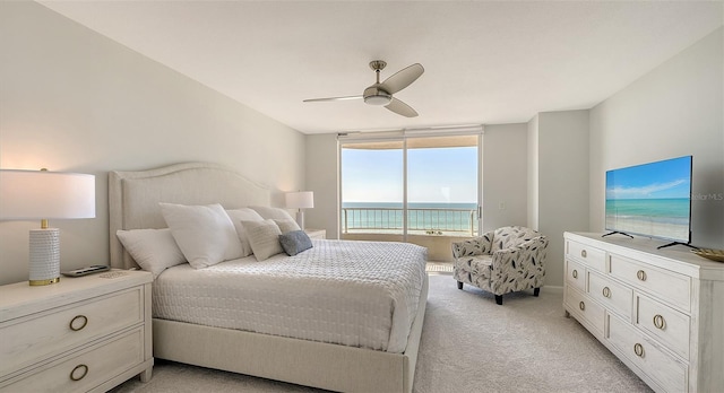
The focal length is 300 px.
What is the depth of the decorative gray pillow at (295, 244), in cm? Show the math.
Edges: (281, 248), (308, 235)
Physical size across the line of sight: about 27.2 cm
Apparent size = sqrt((308 - 281)^2 + (248 - 235)^2) = 30 px
Depth = focal length * physical size / apparent size = 300 * 27.2 / 30 = 272.0 cm
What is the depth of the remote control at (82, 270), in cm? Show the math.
Edges: (62, 275), (108, 266)
Physical size across the line of sight: about 29.1 cm
Apparent size = sqrt((108 - 62)^2 + (275 - 266)^2) = 47 px
Depth = focal length * physical size / apparent size = 300 * 29.1 / 47 = 185.7 cm
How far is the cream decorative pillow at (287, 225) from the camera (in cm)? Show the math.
Edges: (273, 220), (301, 230)
Physical size across the line of sight: about 30.6 cm
Apparent size = sqrt((301 - 273)^2 + (230 - 220)^2) = 30 px
Depth = focal length * physical size / apparent size = 300 * 30.6 / 30 = 306.0 cm
